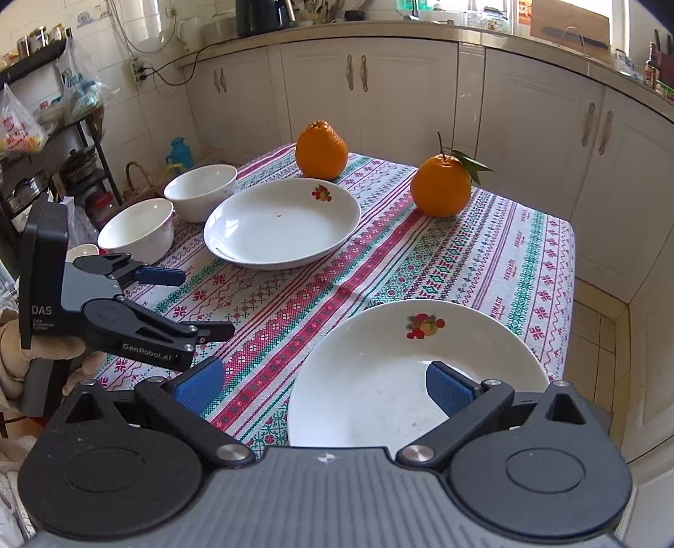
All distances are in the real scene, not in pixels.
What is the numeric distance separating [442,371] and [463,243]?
273 millimetres

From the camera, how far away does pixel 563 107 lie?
0.594 metres

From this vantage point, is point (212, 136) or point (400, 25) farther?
point (212, 136)

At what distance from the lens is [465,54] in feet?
2.232

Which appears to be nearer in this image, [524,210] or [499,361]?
[499,361]

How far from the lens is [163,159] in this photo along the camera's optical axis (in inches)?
64.27

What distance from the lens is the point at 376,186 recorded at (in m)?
0.452

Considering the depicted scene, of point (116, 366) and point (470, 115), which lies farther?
point (470, 115)

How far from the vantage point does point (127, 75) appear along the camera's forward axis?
117.3 cm

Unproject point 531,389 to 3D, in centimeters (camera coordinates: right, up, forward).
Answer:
(14.9, -7.2, 18.5)

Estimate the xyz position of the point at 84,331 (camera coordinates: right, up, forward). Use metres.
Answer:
(-0.161, -0.028, 0.161)

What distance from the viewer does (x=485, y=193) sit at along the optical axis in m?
0.431

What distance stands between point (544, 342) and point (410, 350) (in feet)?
0.451

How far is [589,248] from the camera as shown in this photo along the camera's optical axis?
791mm

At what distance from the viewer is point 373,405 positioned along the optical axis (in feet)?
0.709

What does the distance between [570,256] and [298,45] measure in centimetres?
122.3

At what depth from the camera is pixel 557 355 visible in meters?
0.229

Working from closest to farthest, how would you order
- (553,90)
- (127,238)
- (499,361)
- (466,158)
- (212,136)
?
1. (499,361)
2. (466,158)
3. (127,238)
4. (553,90)
5. (212,136)

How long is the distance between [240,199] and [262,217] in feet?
0.132

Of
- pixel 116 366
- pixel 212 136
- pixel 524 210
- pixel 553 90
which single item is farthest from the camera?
pixel 212 136

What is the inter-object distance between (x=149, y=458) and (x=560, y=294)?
1.230 feet

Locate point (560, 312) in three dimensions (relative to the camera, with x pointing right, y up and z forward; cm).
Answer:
(24.5, -2.4, 26.3)

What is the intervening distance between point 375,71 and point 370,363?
1.072 metres
